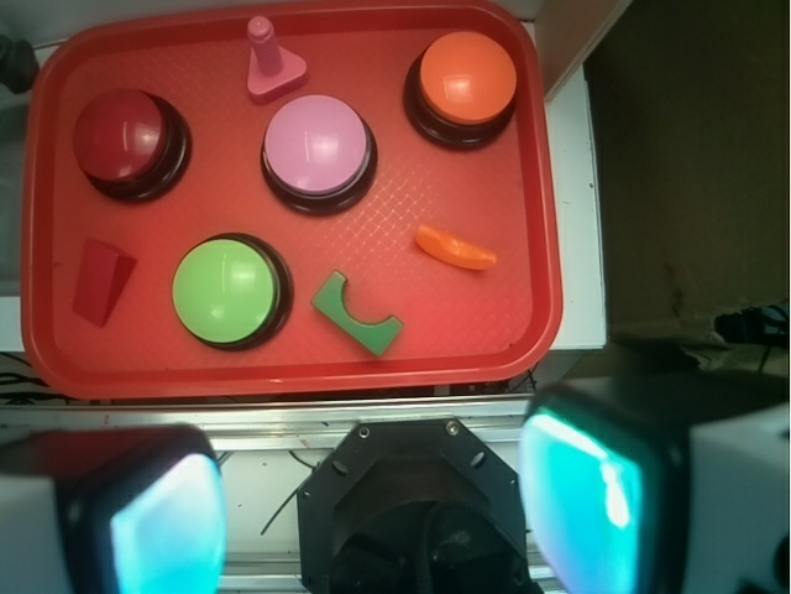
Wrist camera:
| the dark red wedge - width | 3.6 cm |
